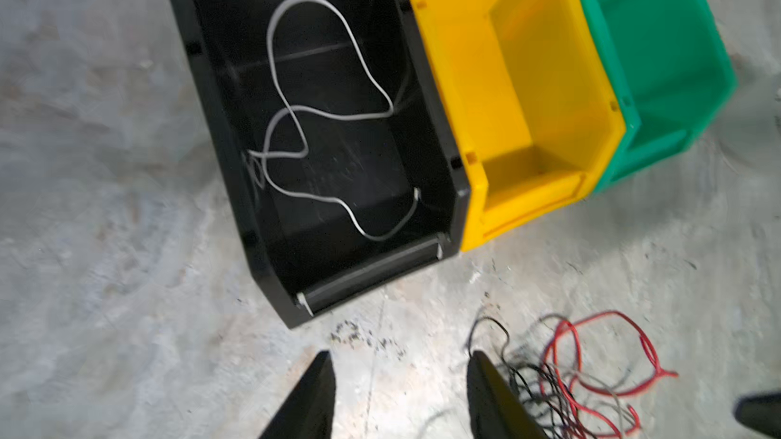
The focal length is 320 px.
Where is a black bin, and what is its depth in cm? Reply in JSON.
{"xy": [306, 253], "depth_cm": 22.7}
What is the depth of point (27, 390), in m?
0.185
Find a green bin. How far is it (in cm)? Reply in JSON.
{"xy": [661, 51], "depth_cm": 28.0}
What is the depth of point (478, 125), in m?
0.272
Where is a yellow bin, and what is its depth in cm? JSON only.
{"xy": [531, 107], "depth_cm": 27.3}
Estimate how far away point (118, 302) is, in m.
0.200
